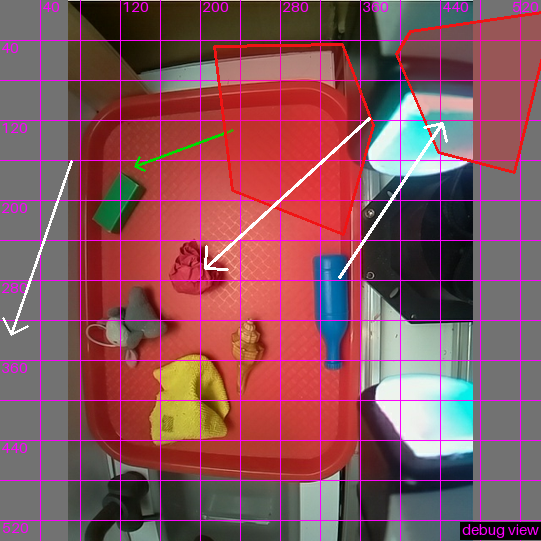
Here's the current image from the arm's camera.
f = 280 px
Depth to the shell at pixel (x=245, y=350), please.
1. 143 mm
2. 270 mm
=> 2
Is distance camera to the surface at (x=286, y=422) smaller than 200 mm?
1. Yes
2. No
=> 2
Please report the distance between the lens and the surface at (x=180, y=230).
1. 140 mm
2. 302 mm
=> 2
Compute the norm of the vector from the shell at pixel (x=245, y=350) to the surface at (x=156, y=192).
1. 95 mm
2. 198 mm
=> 2
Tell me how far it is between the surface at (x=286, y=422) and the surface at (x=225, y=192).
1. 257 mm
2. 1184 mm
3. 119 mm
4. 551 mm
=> 1
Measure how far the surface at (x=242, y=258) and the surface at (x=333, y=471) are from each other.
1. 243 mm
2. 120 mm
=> 1
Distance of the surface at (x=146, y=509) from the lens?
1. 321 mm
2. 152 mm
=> 1
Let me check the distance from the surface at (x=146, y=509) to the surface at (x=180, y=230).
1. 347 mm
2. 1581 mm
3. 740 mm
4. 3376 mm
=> 1
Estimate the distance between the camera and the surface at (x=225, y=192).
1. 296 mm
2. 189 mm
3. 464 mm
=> 1
